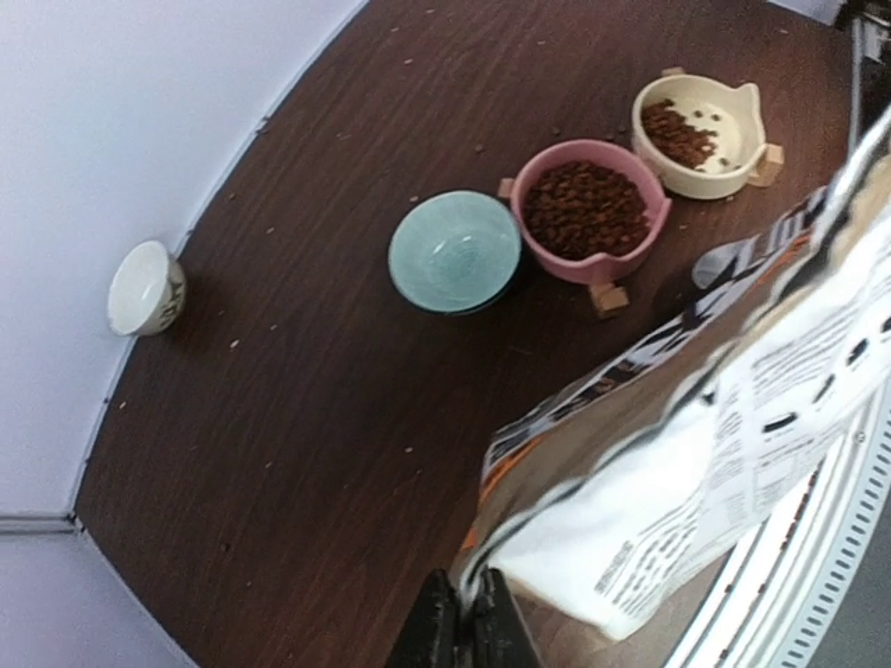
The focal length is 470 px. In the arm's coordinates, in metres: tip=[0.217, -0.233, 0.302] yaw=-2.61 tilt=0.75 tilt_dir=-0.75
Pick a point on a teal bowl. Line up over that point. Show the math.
Teal bowl: at (455, 247)
Where the gripper would land: (553, 510)
Offset right in the image ~ -0.072 m
Offset up in the image ~ 0.225 m
Image right, in the arm's axes = (cos(yaw), sin(yaw)) = (cos(-2.61), sin(-2.61)) = (-0.862, -0.507)
Image up, in the arm's axes = (-sin(yaw), cos(yaw)) = (0.507, -0.862)
Move = offset right * image right + offset up * image up = -0.072 * (-0.862, -0.507) + 0.225 * (0.507, -0.862) = (0.176, -0.157) m
New position = tip + move = (0.217, -0.233) + (0.176, -0.157) = (0.393, -0.390) m
Distance to move = sqrt(0.176**2 + (-0.157)**2) = 0.236 m
Lined up to begin with (within 0.02 m)? 0.236 >= 0.02, so no
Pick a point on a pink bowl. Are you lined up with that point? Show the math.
Pink bowl: at (599, 270)
Where the gripper would land: (553, 510)
Offset right in the image ~ 0.048 m
Offset up in the image ~ 0.182 m
Image right, in the arm's axes = (cos(yaw), sin(yaw)) = (cos(-2.61), sin(-2.61)) = (-0.862, -0.507)
Image up, in the arm's axes = (-sin(yaw), cos(yaw)) = (0.507, -0.862)
Move = offset right * image right + offset up * image up = 0.048 * (-0.862, -0.507) + 0.182 * (0.507, -0.862) = (0.051, -0.181) m
New position = tip + move = (0.217, -0.233) + (0.051, -0.181) = (0.268, -0.414) m
Distance to move = sqrt(0.051**2 + (-0.181)**2) = 0.188 m
Lined up (within 0.02 m)? 0.188 >= 0.02, so no
